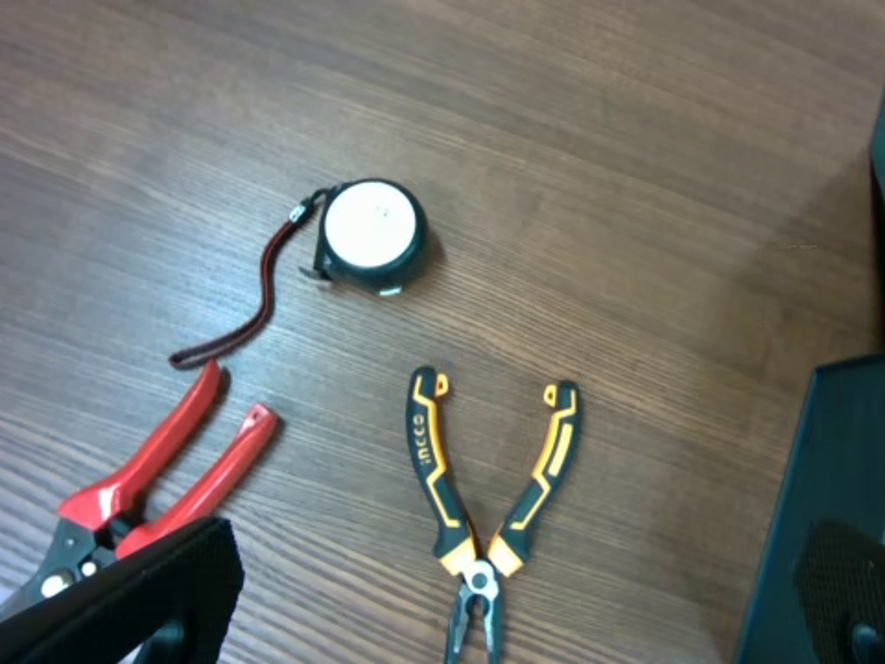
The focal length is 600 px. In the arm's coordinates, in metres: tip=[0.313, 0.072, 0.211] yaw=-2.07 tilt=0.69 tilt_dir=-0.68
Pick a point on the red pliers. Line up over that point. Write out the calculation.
Red pliers: at (102, 532)
Where the gripper would land: (455, 491)
Gap right in the image ≈ -0.161 m
Gap up in the image ≈ -0.020 m
Image right, in the arm's axes = (cos(yaw), sin(yaw)) = (cos(-2.07), sin(-2.07)) = (-0.479, -0.878)
Image up, in the arm's axes = (-sin(yaw), cos(yaw)) = (0.878, -0.479)
Move = gap right × image right + gap up × image up = -0.161 × (-0.479, -0.878) + (-0.020) × (0.878, -0.479) = (0.060, 0.151) m
New position = tip + move = (0.313, 0.072) + (0.060, 0.151) = (0.373, 0.223) m
Length of the move = √(0.060² + 0.151²) = 0.162 m
Lined up to begin with (within 0.02 m)? 0.162 ≥ 0.02, so no
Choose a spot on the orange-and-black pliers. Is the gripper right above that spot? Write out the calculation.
Orange-and-black pliers: at (458, 552)
Where the gripper would land: (455, 491)
Gap right in the image ≈ 0.003 m
Gap up in the image ≈ -0.029 m
Image right, in the arm's axes = (cos(yaw), sin(yaw)) = (cos(-2.07), sin(-2.07)) = (-0.479, -0.878)
Image up, in the arm's axes = (-sin(yaw), cos(yaw)) = (0.878, -0.479)
Move = gap right × image right + gap up × image up = 0.003 × (-0.479, -0.878) + (-0.029) × (0.878, -0.479) = (-0.027, 0.011) m
New position = tip + move = (0.313, 0.072) + (-0.027, 0.011) = (0.286, 0.083) m
Length of the move = √((-0.027)² + 0.011²) = 0.029 m
Lined up (within 0.02 m)? 0.029 ≥ 0.02, so no
